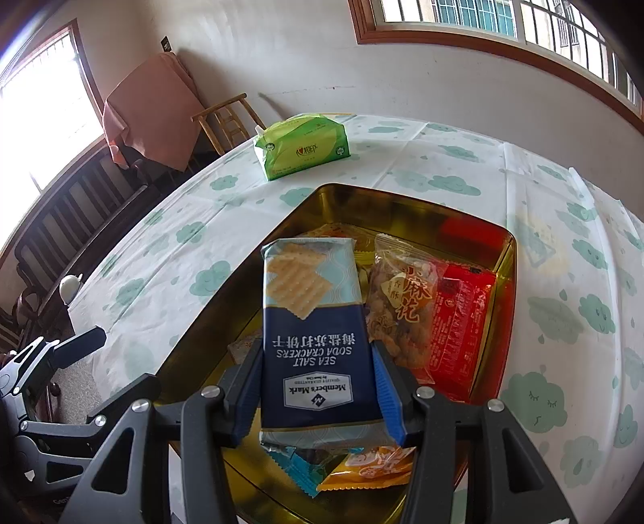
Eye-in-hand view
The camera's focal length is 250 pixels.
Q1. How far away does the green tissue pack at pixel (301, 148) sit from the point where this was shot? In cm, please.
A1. Roughly 32.1 cm.

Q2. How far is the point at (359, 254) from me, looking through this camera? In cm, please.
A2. Roughly 19.0 cm.

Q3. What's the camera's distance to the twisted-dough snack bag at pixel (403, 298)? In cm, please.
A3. Roughly 14.0 cm.

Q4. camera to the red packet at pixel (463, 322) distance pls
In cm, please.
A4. Roughly 14.6 cm.

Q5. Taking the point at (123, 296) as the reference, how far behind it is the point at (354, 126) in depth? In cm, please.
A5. Roughly 18.5 cm.

